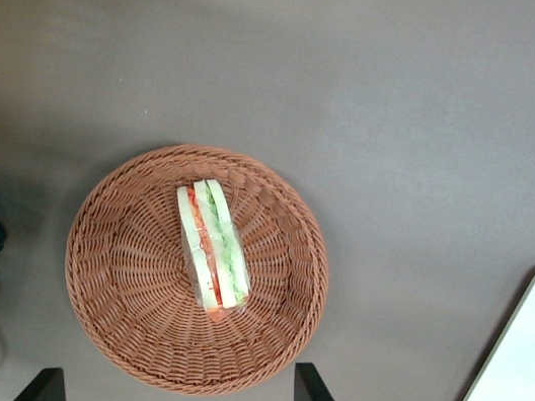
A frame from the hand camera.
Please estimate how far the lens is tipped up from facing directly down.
approx. 9°
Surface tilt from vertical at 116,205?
approx. 29°
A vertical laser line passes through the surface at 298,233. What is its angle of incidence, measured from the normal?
approx. 63°
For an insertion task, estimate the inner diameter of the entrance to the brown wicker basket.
approx. 27.3 centimetres
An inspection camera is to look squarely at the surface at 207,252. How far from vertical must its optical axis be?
approx. 47°
